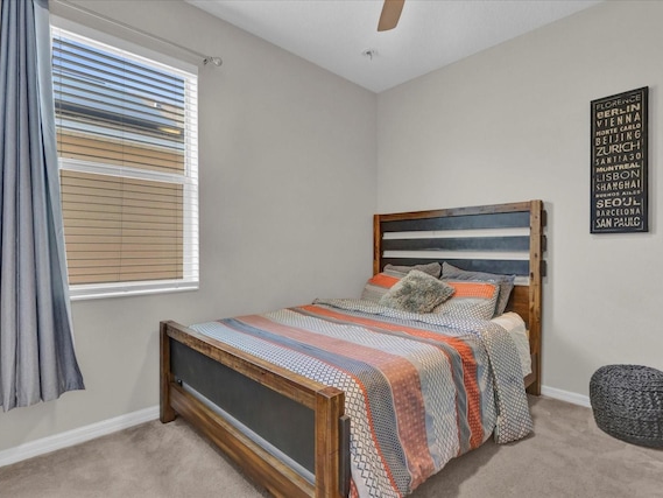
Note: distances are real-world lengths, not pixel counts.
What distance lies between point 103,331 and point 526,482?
237 centimetres

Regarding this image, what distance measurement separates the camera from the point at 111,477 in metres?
1.84

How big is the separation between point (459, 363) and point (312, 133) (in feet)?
7.54

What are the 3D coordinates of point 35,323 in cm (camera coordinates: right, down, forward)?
(-146, 37, 192)

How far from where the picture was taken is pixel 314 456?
1.35 m

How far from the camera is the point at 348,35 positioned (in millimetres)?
2862

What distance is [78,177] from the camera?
86.5 inches

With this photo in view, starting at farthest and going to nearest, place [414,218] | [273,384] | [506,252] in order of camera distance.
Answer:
[414,218] → [506,252] → [273,384]

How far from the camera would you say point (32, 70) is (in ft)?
6.35

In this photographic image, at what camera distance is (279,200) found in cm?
307

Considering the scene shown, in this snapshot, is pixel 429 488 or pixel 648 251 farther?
pixel 648 251

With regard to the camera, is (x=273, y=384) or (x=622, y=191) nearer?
(x=273, y=384)

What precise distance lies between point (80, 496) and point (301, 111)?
2.85 m

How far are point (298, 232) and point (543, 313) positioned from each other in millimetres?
2000

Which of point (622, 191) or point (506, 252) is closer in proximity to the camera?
point (622, 191)

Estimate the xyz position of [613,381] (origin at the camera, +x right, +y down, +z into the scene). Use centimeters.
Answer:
(160, 75, 208)

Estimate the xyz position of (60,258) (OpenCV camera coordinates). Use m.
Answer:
(-1.41, 0.05, 2.02)

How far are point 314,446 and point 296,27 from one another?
2.74 meters

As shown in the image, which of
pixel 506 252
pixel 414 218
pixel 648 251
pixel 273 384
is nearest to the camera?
pixel 273 384

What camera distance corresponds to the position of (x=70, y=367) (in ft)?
6.77

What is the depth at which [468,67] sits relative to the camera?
123 inches

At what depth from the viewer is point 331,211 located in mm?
3469

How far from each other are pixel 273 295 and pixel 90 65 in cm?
189
